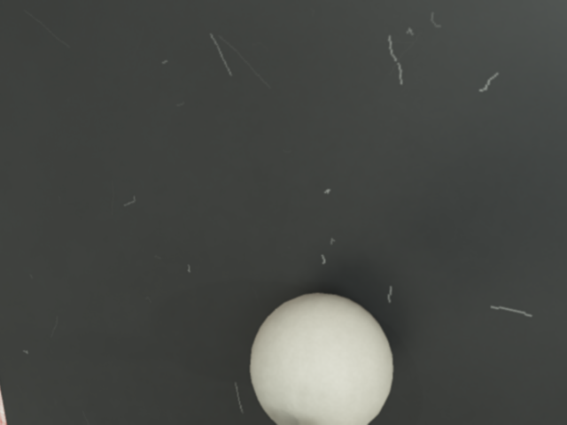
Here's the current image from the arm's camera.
Q: Based on this photo, what's the distance between the spot at pixel (493, 312) and the ball at (321, 363)? Answer in inches. Return JSON.
A: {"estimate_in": 2.1}
Q: Of the two, the spot at pixel (200, 247) and the ball at (321, 363), which is closest to the camera? Return JSON.
A: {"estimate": "ball at (321, 363)"}
Q: Check whether the distance from the camera to the spot at pixel (22, 174) exceeds 5 inches. Return JSON.
A: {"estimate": true}
Q: Tell me the distance between the spot at pixel (200, 247) and the spot at pixel (275, 202). Answer in inches. Return JSON.
A: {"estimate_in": 1.5}
